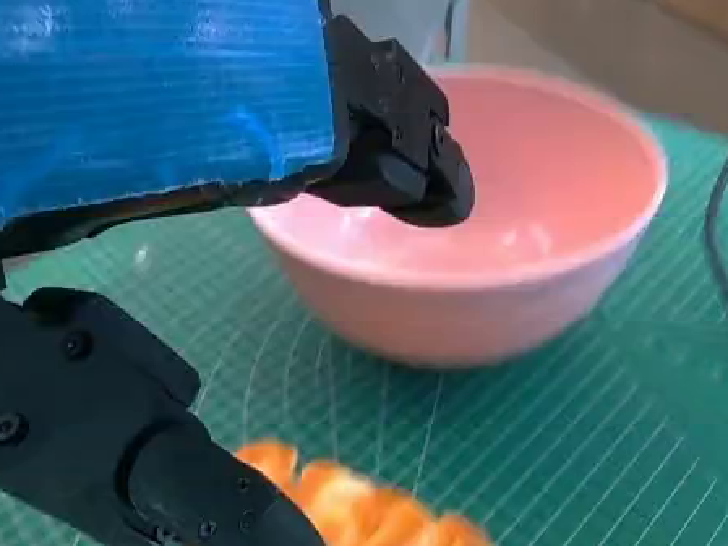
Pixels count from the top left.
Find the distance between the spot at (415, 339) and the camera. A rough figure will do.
10 inches

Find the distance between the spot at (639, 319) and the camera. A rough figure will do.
14 inches

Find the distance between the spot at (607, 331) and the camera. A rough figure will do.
13 inches

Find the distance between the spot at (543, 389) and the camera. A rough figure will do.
12 inches

